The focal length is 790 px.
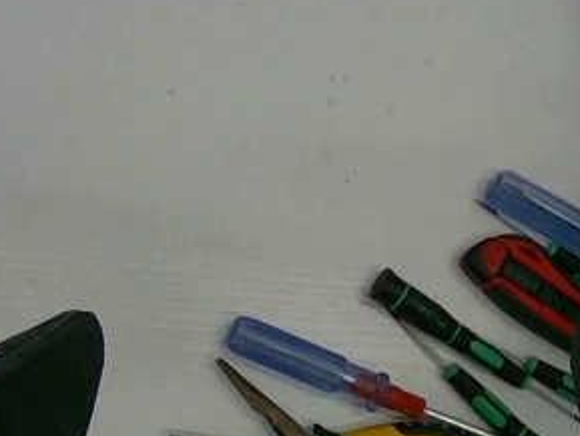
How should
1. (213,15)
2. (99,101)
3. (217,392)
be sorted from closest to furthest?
1. (217,392)
2. (99,101)
3. (213,15)

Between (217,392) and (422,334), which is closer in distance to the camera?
(217,392)

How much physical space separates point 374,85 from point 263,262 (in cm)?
11.8

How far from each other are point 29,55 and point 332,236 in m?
0.172

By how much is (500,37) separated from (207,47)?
6.83 inches

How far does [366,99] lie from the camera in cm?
42.8

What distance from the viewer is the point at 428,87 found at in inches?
17.28

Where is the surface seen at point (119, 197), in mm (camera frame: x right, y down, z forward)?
(-81, -9, 386)

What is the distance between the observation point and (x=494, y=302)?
0.407 metres

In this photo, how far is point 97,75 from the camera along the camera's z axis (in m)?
0.399

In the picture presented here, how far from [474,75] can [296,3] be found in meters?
0.110

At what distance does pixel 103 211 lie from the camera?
382 millimetres

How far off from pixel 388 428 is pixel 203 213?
0.138 meters

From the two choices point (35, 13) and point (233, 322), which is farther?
point (35, 13)

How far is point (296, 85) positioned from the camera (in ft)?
1.381

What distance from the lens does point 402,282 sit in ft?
1.287

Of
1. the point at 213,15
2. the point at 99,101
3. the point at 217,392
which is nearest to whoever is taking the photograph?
the point at 217,392

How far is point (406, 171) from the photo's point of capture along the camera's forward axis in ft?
1.383

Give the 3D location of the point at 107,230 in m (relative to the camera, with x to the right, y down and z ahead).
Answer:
(-0.085, 0.006, 0.380)

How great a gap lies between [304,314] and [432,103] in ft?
0.465

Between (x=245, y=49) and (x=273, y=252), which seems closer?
(x=273, y=252)

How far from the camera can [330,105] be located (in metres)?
0.423

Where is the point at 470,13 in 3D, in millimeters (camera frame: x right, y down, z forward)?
(107, -121, 458)
